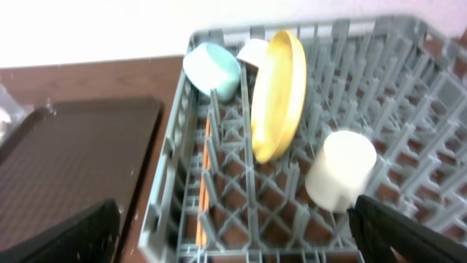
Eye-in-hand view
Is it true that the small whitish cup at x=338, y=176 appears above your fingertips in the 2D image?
yes
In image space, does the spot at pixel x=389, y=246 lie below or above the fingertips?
below
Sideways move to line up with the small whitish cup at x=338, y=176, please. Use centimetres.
right: 12.1 cm
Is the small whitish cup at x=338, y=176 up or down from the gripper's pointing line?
down
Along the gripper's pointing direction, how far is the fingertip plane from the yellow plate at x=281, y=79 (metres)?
~0.295 m
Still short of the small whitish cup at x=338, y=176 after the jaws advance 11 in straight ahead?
no
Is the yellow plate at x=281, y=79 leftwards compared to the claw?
no
